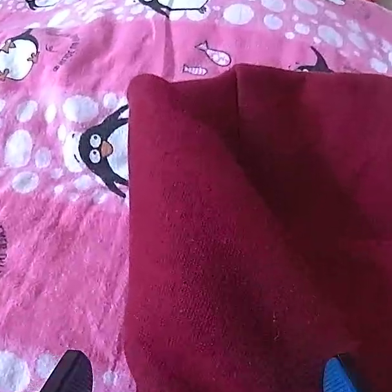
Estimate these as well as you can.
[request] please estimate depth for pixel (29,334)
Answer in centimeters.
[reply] 13.9 cm
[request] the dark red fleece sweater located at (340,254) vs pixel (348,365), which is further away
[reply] the dark red fleece sweater located at (340,254)
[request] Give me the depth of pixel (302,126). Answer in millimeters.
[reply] 173 mm
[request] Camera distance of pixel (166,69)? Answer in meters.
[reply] 0.214 m
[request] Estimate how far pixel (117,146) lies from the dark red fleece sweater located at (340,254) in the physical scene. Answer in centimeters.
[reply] 11.6 cm
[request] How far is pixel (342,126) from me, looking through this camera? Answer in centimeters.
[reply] 17.7 cm
